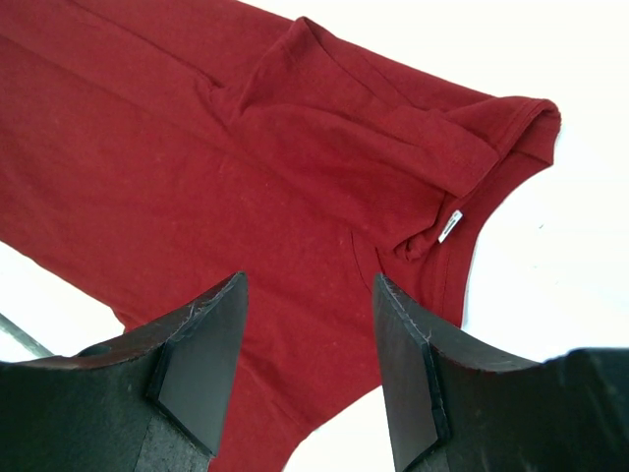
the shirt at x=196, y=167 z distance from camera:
34.4 centimeters
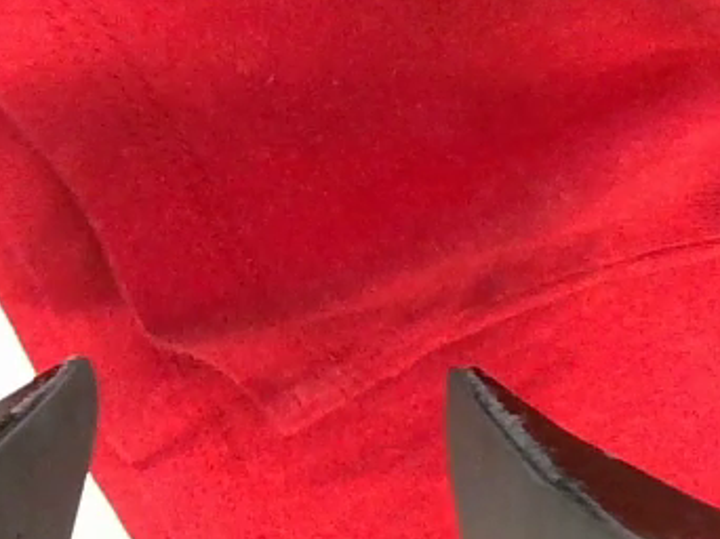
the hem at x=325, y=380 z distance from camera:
18.7 centimeters
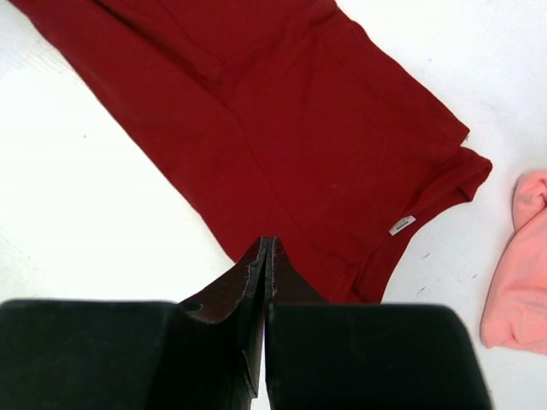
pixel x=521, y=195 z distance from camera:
32.9 centimeters
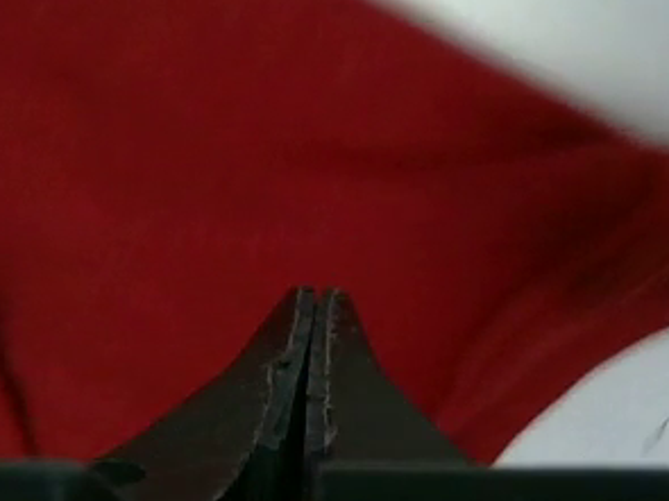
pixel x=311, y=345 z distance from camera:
11.6 centimeters
